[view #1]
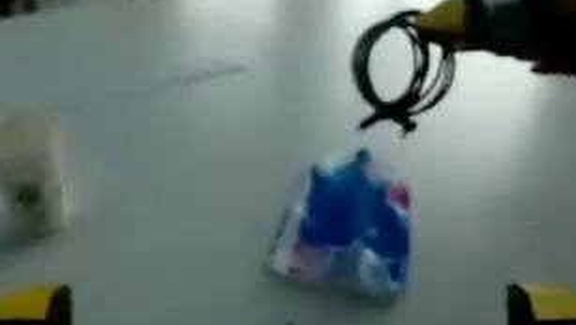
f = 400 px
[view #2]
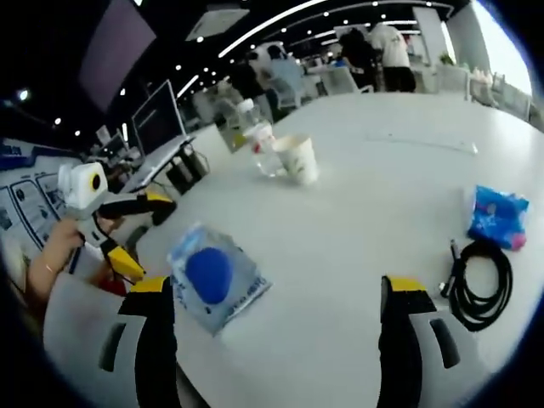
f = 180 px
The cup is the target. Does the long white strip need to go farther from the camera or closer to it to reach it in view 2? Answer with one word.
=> closer
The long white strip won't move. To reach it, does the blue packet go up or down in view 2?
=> up
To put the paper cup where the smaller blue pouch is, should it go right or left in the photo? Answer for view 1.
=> right
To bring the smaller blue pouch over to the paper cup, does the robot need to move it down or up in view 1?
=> up
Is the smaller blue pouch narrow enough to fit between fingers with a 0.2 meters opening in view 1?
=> Yes.
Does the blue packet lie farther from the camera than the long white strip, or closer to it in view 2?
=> closer
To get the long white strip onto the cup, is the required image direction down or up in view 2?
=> down
